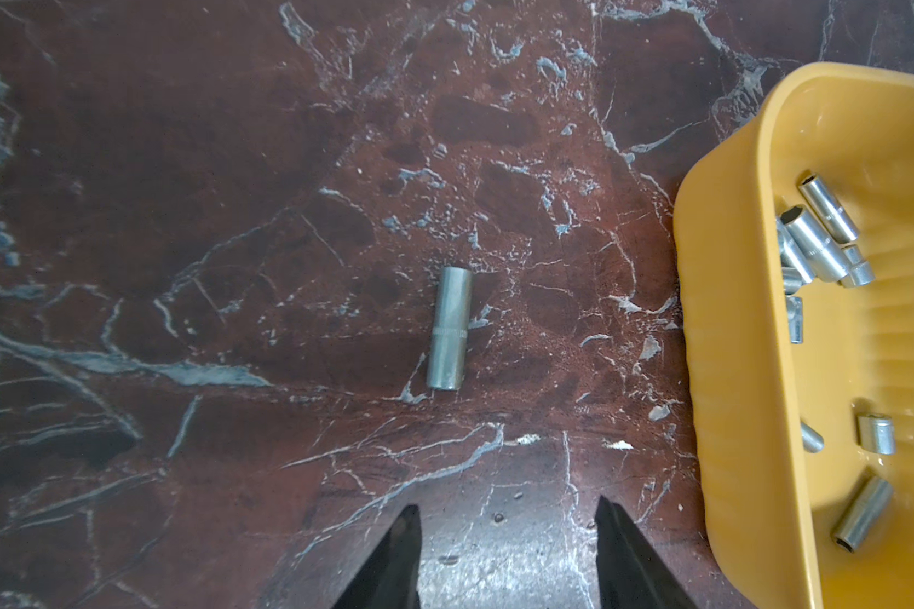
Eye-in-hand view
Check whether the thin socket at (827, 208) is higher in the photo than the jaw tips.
yes

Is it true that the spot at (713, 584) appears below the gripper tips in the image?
yes

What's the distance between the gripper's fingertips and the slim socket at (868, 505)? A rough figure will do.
25 centimeters

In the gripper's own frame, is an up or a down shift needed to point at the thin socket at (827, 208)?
up

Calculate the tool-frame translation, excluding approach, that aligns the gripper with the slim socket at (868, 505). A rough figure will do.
right by 21 centimeters, down by 11 centimeters

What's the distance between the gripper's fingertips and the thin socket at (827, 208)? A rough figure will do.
26 centimeters

